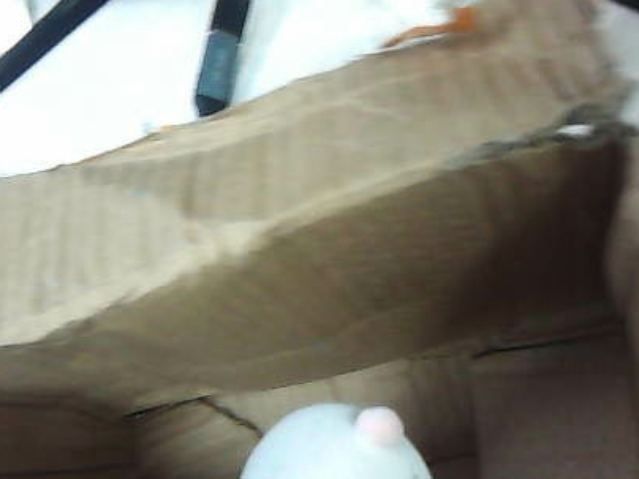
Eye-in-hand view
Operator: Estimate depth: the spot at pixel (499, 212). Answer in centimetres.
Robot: 16.8 centimetres
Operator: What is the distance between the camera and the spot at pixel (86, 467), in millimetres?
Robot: 257 millimetres
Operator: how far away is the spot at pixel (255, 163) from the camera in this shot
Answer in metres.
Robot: 0.172 metres
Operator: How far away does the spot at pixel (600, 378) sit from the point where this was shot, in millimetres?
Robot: 241 millimetres
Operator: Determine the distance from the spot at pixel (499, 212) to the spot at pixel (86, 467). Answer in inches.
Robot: 7.0 inches
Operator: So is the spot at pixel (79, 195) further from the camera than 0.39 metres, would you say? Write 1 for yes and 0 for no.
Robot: 0
